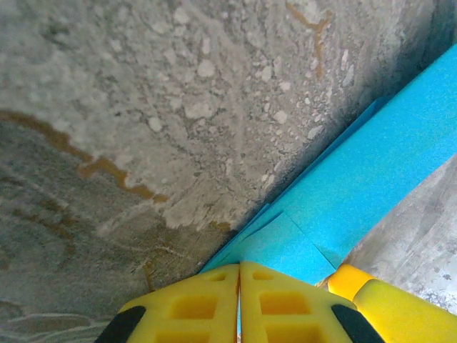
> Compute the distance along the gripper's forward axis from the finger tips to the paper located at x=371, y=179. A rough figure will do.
Around 3 cm forward.
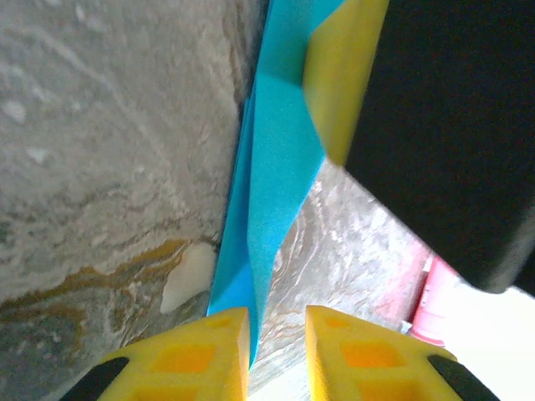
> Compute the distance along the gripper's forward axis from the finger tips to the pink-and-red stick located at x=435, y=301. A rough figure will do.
Around 21 cm forward.
